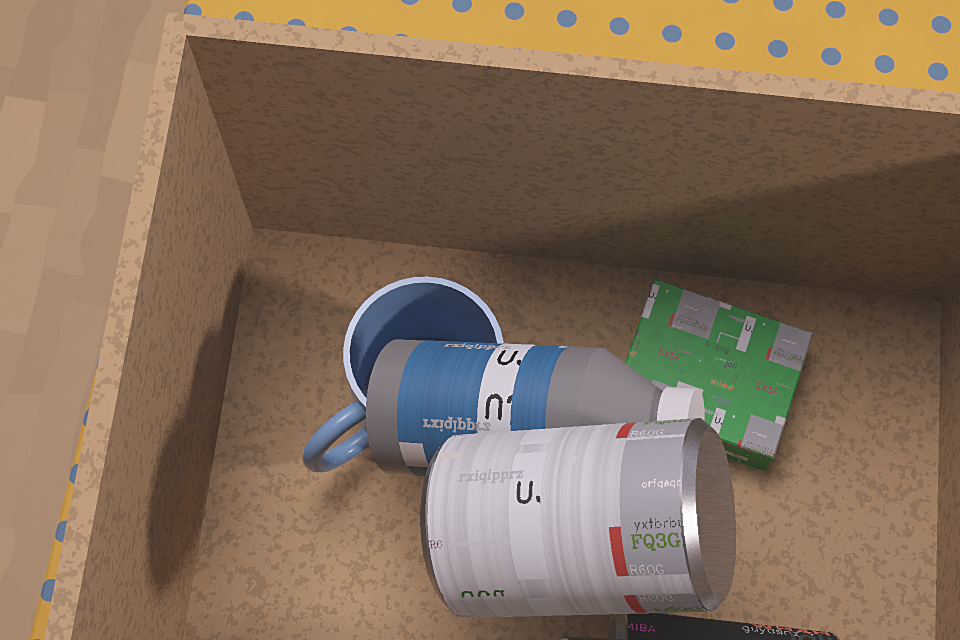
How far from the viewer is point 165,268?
2.214ft

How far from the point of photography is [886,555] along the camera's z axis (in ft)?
2.68

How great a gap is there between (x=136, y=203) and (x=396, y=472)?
0.548 ft

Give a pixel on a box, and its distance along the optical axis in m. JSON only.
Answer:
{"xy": [723, 365], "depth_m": 0.819}

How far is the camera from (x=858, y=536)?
0.82 m

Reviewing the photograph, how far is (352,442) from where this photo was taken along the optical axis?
0.81 metres

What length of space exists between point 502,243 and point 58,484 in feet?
2.72

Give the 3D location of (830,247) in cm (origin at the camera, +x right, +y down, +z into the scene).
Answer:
(18.0, -3.7, 80.9)

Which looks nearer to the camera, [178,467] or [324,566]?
[178,467]

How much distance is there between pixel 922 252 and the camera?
80.2 cm

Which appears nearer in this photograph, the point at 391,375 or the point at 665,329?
the point at 391,375

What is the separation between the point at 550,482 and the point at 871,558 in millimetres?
289

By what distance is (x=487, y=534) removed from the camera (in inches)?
23.64

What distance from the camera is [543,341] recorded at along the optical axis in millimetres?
853

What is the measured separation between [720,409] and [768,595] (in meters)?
0.10

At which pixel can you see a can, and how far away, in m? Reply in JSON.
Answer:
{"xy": [580, 520], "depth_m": 0.587}

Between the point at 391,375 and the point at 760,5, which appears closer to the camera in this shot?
the point at 391,375

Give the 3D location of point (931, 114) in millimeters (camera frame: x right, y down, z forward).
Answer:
(189, -86, 661)

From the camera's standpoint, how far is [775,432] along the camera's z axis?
0.81 meters
